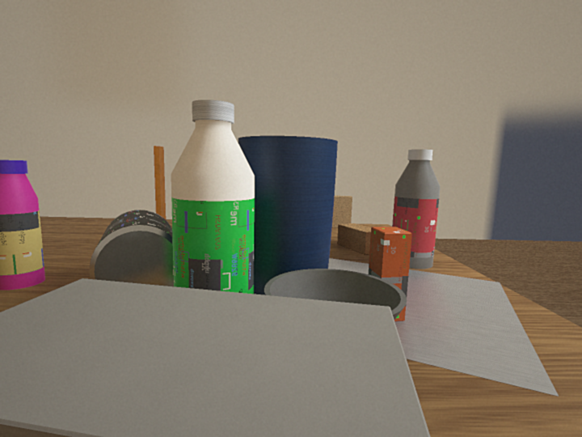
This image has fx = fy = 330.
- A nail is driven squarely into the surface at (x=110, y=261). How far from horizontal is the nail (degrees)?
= 0
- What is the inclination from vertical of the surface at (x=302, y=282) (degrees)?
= 30
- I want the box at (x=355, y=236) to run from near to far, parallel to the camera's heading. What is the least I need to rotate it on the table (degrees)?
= 26
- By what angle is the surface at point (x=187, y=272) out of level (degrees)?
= 90
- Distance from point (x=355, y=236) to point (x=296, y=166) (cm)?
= 26.2
